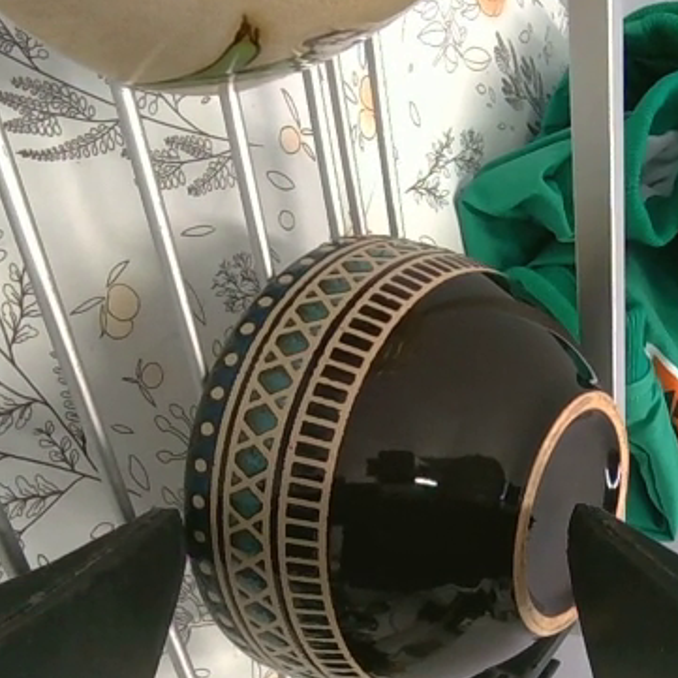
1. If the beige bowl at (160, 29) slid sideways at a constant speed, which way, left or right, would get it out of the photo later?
right
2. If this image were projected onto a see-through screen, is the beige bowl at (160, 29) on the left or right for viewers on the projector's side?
left
